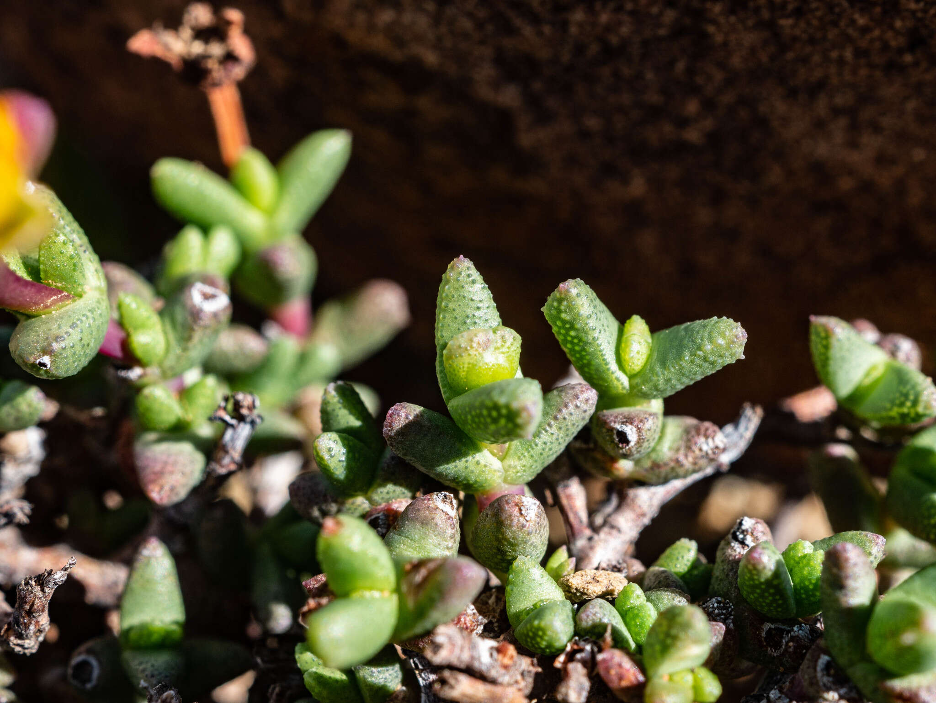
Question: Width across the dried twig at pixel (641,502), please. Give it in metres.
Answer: 0.003m

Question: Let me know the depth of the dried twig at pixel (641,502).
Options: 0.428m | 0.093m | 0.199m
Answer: 0.093m

